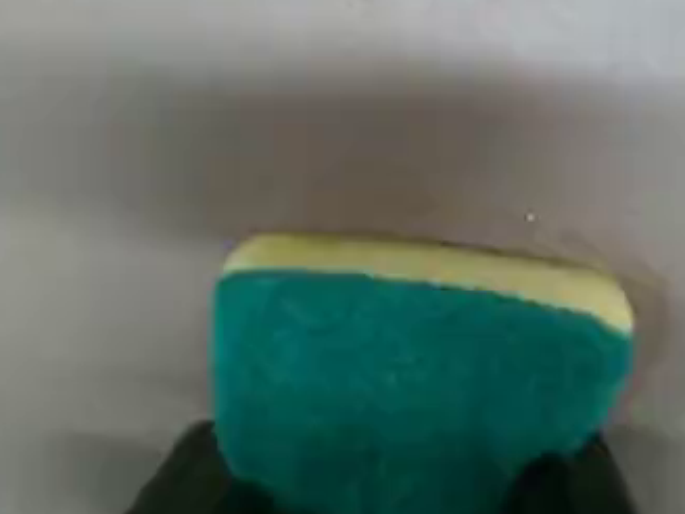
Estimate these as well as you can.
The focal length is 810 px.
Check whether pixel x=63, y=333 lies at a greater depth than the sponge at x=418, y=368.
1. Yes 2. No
1
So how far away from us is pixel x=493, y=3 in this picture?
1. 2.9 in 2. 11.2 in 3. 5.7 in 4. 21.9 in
3
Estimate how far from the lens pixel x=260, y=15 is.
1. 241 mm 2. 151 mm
2
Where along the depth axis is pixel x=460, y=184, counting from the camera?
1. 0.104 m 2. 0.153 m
2
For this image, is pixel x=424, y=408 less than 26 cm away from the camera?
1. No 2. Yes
2
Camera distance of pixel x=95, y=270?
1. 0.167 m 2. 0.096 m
1
